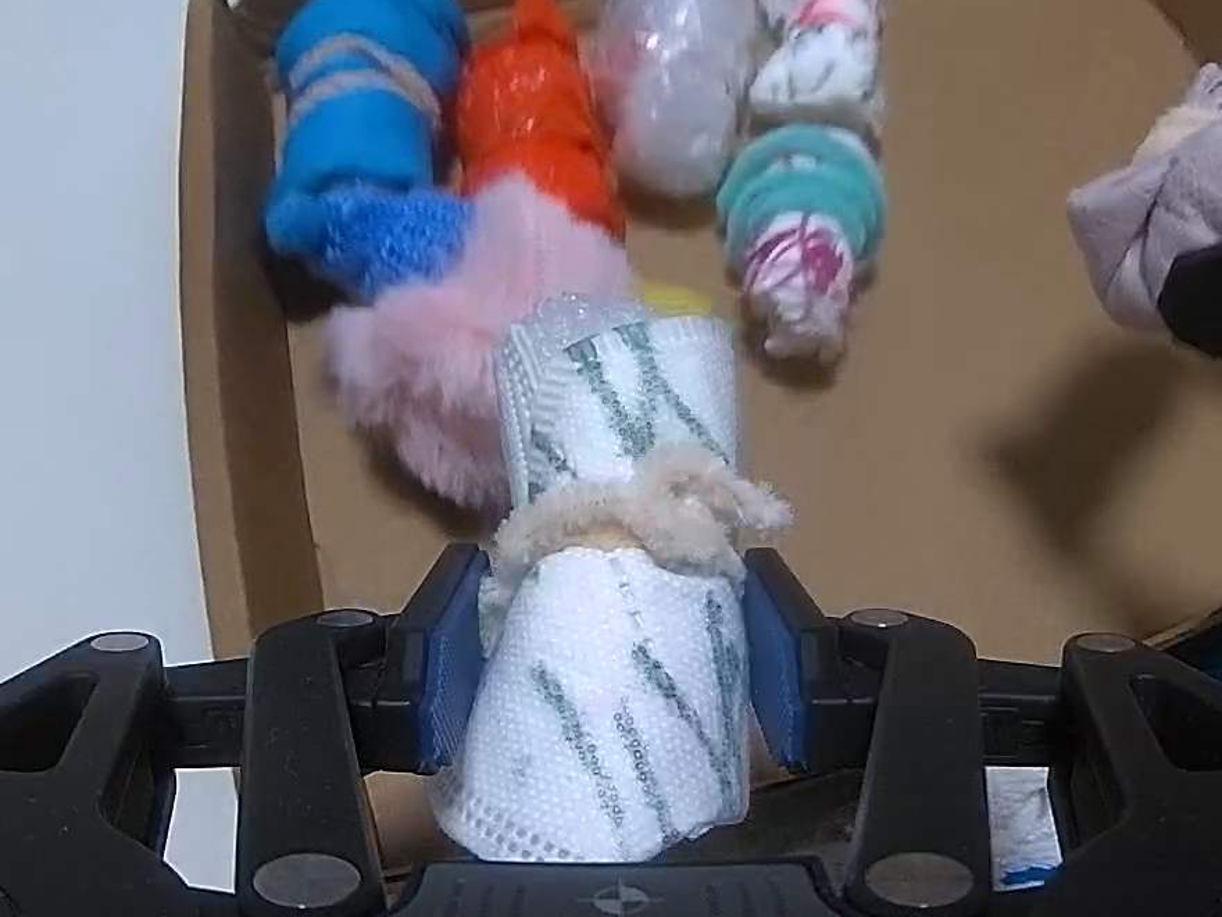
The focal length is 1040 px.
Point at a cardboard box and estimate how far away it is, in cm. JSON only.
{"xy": [1019, 470], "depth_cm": 22.8}
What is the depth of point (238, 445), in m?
0.183
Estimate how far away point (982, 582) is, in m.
0.214
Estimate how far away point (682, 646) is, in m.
0.127
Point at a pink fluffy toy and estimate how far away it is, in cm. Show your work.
Position in the image: (410, 356)
Edge pixels: (393, 451), (546, 196)
Size in pixels = sqrt((546 - 393)**2 + (451 - 196)**2) = 297 px
Actual size ~ 5.9 cm
Depth = focal length * actual size / size in pixels = 1040 * 5.9 / 297 = 20.7 cm
